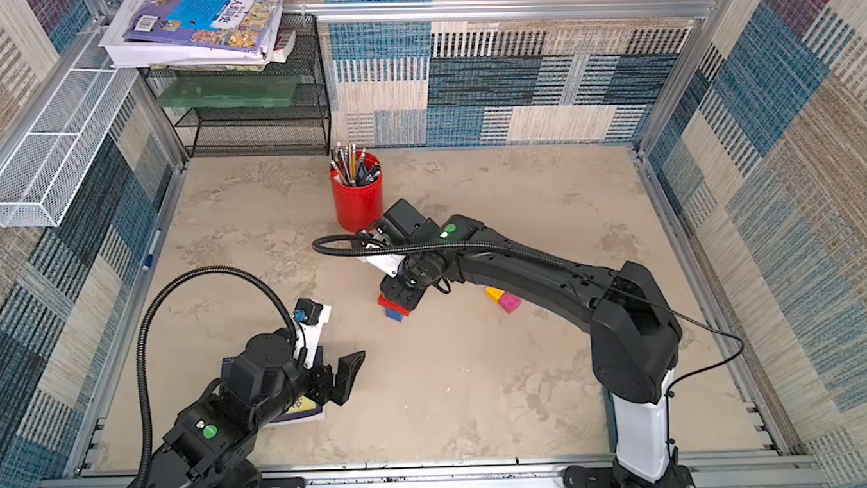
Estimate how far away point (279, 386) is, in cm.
61.4
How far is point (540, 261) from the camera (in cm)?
57.0
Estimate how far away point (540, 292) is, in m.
0.553
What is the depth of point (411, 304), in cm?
78.2
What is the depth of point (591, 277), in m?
0.526
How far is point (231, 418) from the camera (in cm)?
60.3
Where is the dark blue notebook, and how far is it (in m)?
(305, 406), 0.826 m
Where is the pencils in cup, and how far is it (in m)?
(351, 166), 1.023 m
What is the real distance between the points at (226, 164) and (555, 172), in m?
0.825
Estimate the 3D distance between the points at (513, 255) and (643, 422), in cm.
24.7
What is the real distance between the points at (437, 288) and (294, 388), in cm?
26.5
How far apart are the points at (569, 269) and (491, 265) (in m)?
0.091
